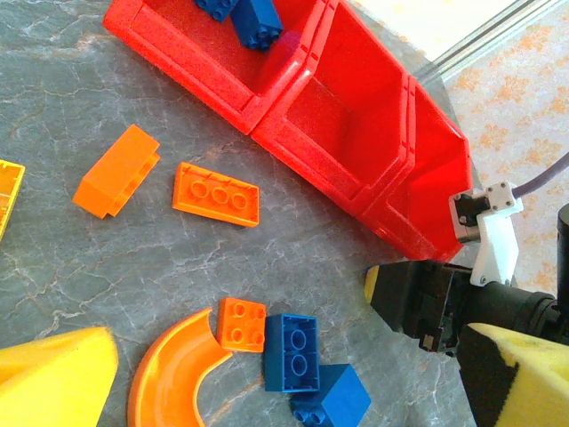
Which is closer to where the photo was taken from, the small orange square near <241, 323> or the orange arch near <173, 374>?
the orange arch
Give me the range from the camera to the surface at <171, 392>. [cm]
18.2 centimeters
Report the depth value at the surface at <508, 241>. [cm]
26.6 centimeters
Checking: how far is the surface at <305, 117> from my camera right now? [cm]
36.4 centimeters
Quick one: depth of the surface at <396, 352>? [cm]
32.7 centimeters
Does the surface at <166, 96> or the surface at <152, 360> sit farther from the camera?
the surface at <166, 96>
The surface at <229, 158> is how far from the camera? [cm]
28.3 centimeters
